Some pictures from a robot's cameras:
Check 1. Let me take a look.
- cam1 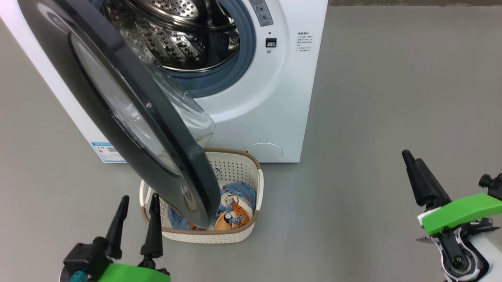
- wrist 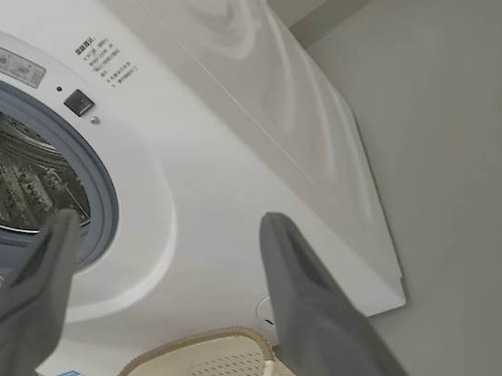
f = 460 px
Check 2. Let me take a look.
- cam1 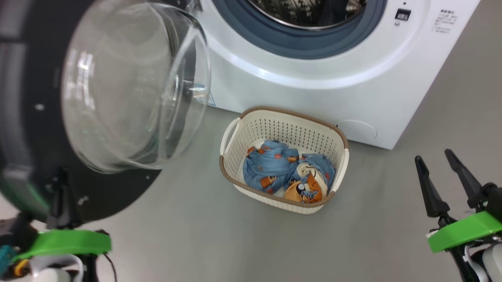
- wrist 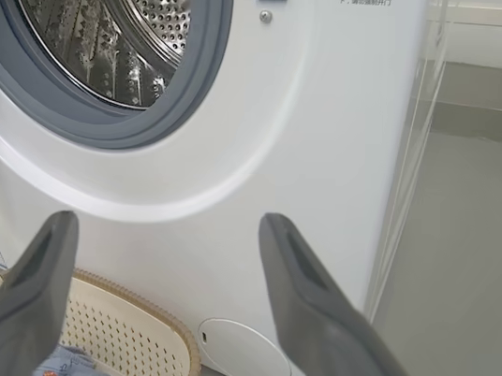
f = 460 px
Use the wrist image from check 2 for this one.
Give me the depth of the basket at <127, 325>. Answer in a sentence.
The z-distance from the camera to the basket at <127, 325> is 52.6 cm.
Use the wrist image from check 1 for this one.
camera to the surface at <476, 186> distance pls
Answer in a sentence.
The distance from the camera to the surface at <476, 186> is 66.9 cm.
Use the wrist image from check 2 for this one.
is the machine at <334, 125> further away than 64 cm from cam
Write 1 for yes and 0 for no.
0
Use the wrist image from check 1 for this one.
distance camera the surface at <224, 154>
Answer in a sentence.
The estimated depth of the surface at <224, 154> from the camera is 42.8 cm.
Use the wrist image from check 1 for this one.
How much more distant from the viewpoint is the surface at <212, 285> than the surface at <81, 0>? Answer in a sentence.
The depth of the surface at <212, 285> exceeds that of the surface at <81, 0> by 24.1 cm.
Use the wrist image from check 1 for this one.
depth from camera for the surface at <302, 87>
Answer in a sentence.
The surface at <302, 87> has a depth from the camera of 68.1 cm.
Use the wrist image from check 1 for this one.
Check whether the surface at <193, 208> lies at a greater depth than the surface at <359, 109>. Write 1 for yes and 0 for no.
0
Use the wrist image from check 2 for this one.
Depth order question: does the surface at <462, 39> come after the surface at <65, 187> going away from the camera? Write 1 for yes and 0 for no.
1
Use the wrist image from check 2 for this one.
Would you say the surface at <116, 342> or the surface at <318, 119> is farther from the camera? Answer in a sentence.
From the camera's viewpoint, the farther of the surface at <116, 342> and the surface at <318, 119> is the surface at <116, 342>.
